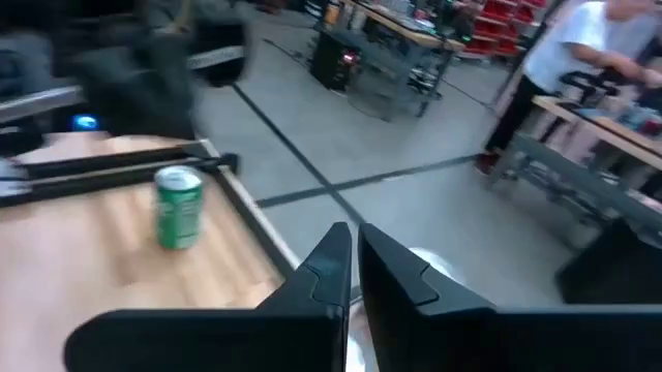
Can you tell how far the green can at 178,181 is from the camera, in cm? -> 45.2cm.
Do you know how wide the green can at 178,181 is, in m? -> 0.057m.
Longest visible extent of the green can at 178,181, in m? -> 0.124m.
